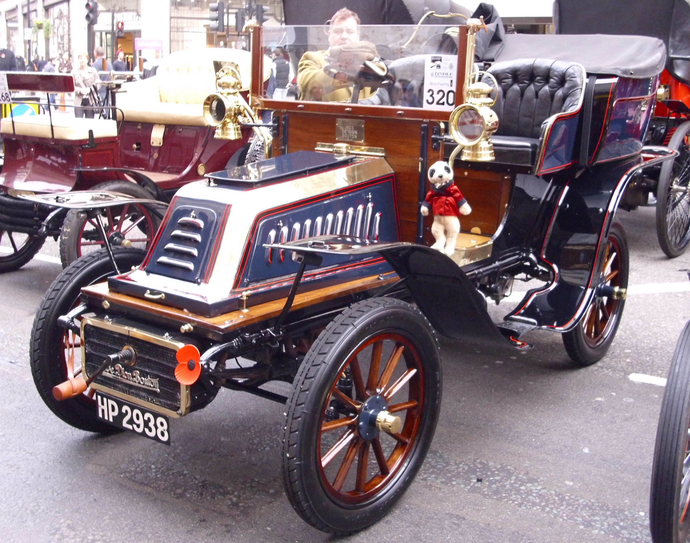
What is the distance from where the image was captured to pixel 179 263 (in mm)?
2746

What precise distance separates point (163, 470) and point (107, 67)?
835 inches

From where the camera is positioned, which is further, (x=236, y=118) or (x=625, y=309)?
(x=625, y=309)

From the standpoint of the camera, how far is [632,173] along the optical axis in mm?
4051

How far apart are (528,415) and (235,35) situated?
21264 mm

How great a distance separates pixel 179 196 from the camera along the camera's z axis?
2.89 m

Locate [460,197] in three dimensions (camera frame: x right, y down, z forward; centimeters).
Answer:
(51, -32, 323)

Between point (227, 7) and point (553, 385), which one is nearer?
point (553, 385)

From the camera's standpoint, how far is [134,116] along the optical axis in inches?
257

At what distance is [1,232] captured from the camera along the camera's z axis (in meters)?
5.68

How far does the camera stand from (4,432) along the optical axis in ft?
11.0

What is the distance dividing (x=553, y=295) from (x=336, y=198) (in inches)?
54.2

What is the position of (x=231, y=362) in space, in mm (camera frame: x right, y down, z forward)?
(-638, 512, 4148)

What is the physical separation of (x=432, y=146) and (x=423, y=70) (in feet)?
1.13

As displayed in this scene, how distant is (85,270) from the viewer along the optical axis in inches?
119

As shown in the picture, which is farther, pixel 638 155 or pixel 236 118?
pixel 638 155

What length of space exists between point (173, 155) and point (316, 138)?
3185 millimetres

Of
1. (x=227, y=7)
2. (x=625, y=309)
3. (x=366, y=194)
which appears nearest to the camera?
(x=366, y=194)

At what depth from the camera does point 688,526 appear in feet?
7.86

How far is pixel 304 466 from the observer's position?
7.49 ft

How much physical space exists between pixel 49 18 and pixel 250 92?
3611cm

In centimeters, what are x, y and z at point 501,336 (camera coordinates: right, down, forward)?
(67, 28, 314)

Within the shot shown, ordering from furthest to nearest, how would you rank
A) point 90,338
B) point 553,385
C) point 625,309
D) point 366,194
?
1. point 625,309
2. point 553,385
3. point 366,194
4. point 90,338
